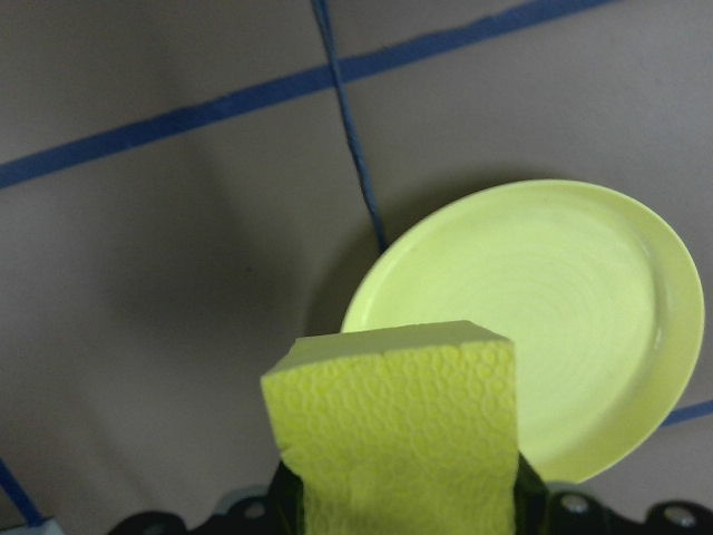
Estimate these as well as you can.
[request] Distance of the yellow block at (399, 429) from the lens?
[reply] 0.127 meters
